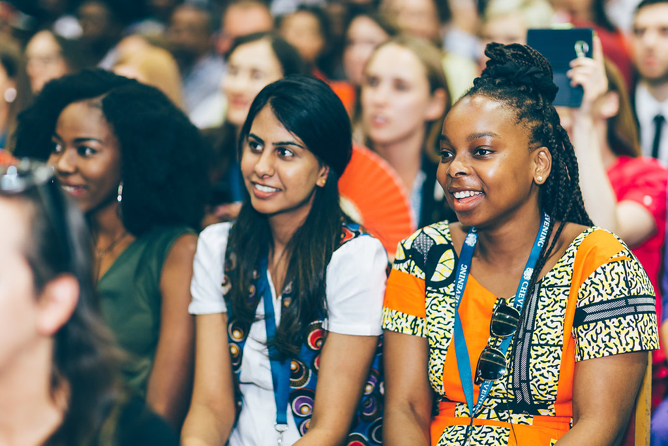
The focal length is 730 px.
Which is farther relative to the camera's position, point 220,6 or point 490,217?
point 220,6

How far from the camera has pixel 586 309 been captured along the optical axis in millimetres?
1966

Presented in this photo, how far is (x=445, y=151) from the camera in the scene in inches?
84.9

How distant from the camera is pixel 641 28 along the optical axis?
398 cm

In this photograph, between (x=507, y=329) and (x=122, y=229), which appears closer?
(x=507, y=329)

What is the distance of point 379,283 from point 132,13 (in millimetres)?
6182

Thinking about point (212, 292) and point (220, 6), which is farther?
point (220, 6)

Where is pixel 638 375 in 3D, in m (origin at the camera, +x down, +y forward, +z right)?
(0.41, 1.95, 0.82)

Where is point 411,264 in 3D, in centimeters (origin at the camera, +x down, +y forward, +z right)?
(13, 225, 24)

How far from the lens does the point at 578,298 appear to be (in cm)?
199

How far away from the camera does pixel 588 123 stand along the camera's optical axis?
2725 millimetres

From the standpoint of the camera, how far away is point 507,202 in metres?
2.07

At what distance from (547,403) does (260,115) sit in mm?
1283

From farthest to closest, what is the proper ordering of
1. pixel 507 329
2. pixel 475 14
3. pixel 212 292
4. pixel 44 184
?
pixel 475 14, pixel 212 292, pixel 507 329, pixel 44 184

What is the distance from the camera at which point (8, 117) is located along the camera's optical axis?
4.04 m

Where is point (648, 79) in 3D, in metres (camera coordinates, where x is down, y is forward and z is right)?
(-0.79, 4.02, 1.74)

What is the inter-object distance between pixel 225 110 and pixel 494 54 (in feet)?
9.06

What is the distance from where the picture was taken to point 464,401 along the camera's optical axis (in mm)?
2127

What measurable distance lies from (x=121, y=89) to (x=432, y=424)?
68.2 inches

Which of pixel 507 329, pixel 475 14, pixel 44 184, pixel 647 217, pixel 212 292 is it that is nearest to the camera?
pixel 44 184

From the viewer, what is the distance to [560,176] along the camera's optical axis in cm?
215

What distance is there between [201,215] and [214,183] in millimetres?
852

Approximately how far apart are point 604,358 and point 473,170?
0.61 m
